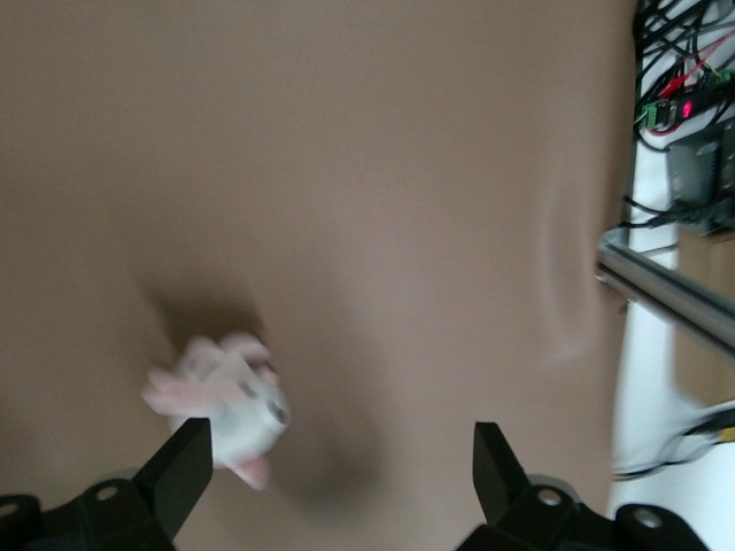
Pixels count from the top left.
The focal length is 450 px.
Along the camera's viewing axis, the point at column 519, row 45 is 46 cm out.
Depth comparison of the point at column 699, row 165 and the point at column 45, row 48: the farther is the point at column 699, row 165.
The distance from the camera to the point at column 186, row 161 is 47 cm.
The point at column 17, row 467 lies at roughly 61 cm from the camera.
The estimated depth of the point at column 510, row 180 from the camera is 52 cm.
